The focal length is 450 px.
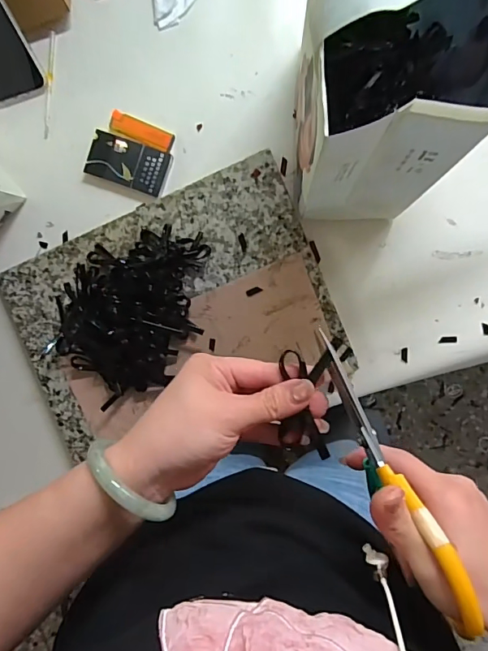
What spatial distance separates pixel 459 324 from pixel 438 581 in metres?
0.351

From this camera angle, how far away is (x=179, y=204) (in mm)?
543

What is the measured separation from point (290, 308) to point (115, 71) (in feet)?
1.176

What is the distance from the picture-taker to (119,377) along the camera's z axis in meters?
0.536

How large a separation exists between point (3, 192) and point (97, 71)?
18.6 centimetres

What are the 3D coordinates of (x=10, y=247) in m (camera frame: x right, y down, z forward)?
(-0.304, -0.102, 0.591)

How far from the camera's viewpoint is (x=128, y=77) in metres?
0.553

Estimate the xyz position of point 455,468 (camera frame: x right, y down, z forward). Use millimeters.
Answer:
(570, 387, 1225)

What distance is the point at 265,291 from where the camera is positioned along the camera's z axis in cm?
53.7

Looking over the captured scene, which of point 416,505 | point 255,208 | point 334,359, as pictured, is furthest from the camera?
point 255,208

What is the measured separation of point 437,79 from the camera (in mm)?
443

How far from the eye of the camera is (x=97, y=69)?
21.92 inches

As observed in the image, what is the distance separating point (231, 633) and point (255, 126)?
0.520 m

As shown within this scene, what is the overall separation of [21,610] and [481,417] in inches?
48.07

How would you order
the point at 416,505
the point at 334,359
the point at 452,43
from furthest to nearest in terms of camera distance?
the point at 452,43 → the point at 334,359 → the point at 416,505

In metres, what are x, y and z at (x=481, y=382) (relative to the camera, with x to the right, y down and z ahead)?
(0.636, 0.153, 1.215)

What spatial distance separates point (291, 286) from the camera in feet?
1.750

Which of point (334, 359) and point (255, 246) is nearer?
point (334, 359)

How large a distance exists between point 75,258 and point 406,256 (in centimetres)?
40.2

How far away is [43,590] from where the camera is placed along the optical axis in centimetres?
27.9

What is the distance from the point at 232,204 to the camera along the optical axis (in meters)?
0.536

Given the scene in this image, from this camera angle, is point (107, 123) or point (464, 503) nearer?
point (464, 503)
